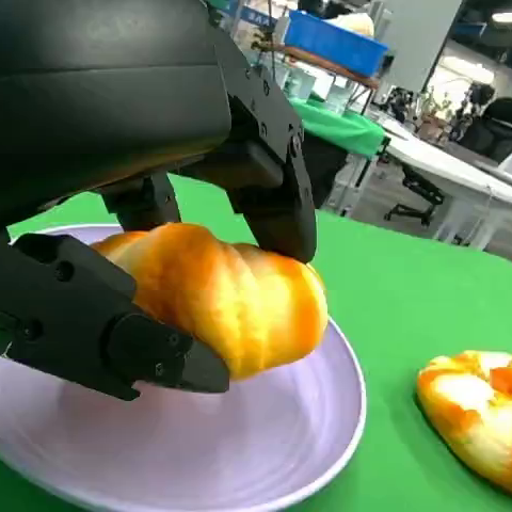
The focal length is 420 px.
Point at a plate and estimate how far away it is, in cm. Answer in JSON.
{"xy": [253, 448], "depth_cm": 18.0}
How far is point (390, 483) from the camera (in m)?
0.193
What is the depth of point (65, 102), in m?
0.061
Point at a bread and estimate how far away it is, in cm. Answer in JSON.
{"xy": [500, 408], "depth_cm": 22.4}
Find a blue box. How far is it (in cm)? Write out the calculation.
Location: (351, 50)
Edges: (289, 27), (380, 62)
Apparent size = sqrt((380 - 289)^2 + (62 - 27)^2) = 97 px
Real size ≈ 22.7 cm
Distance from the camera = focal length * real size / apparent size = 420 * 22.7 / 97 = 98.3 cm
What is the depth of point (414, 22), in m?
1.244
